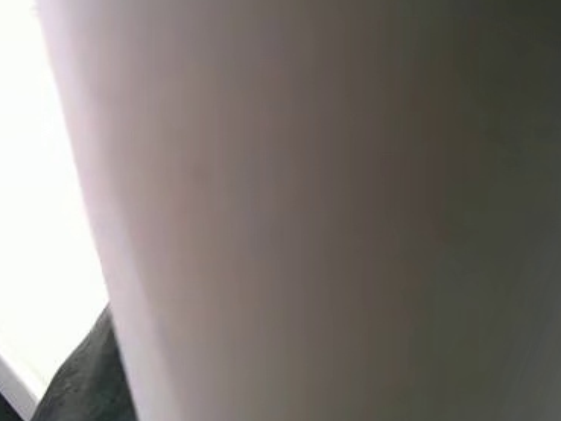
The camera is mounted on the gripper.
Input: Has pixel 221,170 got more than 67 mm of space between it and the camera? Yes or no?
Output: no
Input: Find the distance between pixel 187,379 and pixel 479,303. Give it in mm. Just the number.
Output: 29
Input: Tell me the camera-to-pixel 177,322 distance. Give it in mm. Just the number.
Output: 59
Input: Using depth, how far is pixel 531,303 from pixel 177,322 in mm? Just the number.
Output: 32
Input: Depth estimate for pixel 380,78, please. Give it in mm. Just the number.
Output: 43
